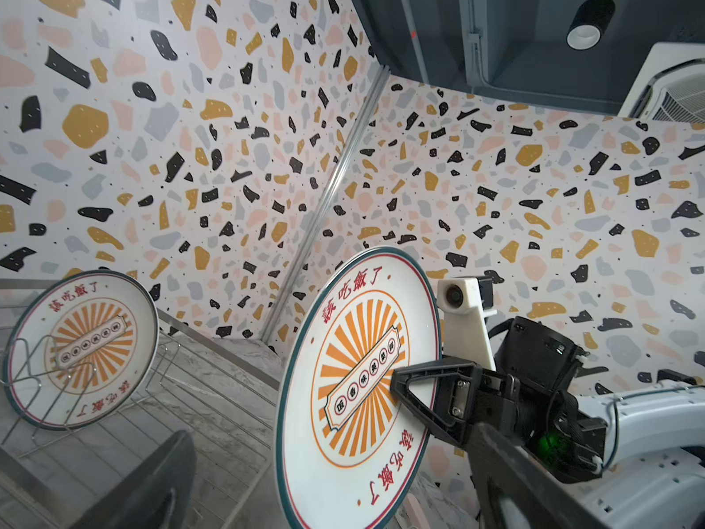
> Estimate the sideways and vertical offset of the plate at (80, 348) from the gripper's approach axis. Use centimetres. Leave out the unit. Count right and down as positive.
[-30.6, 15.0]
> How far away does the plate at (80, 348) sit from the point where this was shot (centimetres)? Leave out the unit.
36.7
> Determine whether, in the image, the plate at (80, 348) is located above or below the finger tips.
above
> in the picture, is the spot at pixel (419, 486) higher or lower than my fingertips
lower
